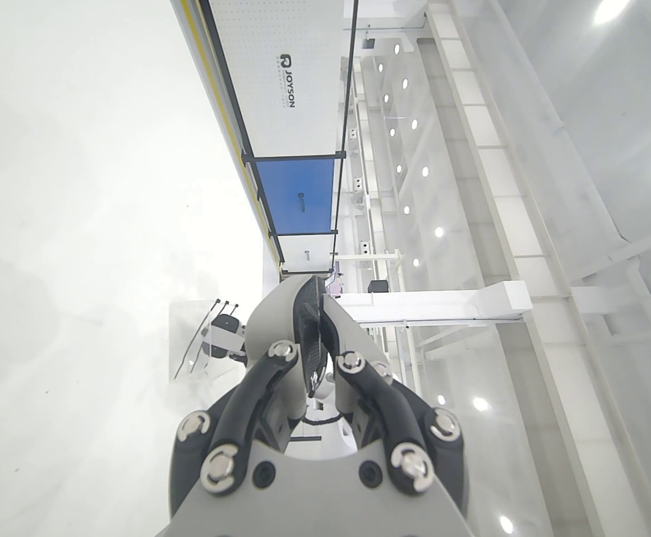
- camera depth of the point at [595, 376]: 88 inches.
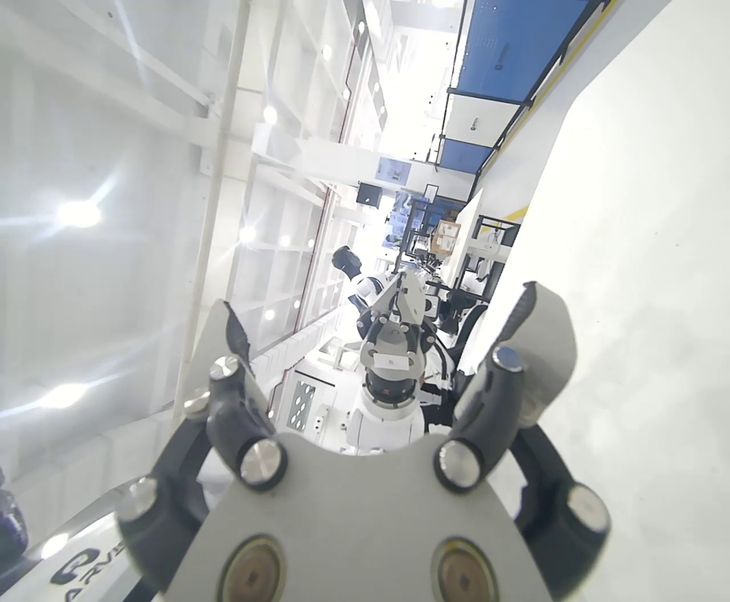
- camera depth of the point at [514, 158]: 112 inches.
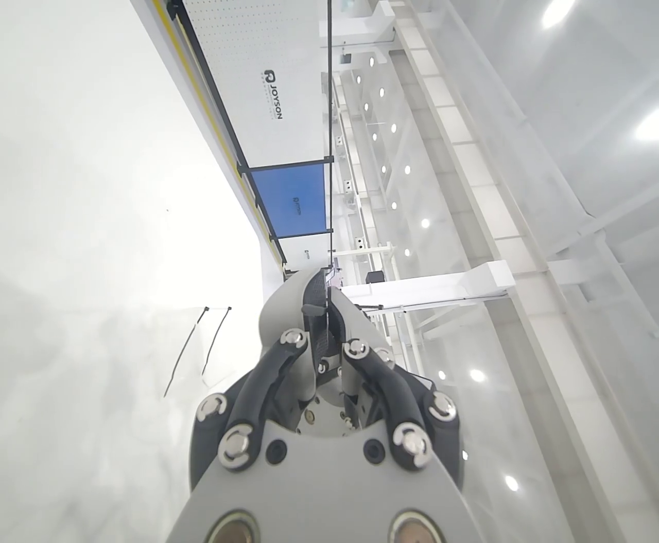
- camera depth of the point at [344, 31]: 145 inches.
